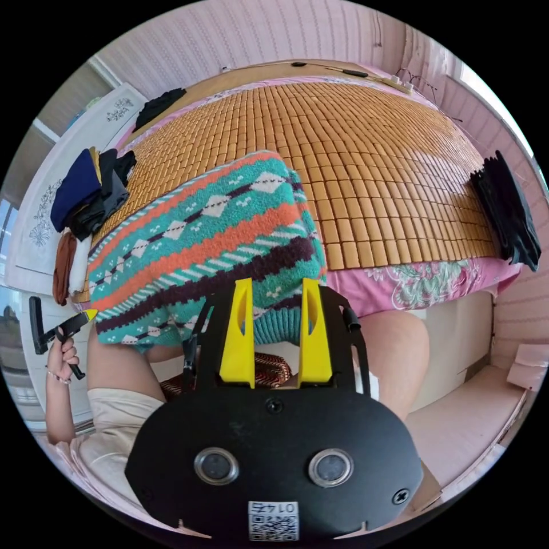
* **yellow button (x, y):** Not in the image.
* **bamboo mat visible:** Yes.
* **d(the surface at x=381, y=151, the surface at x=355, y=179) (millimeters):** 133
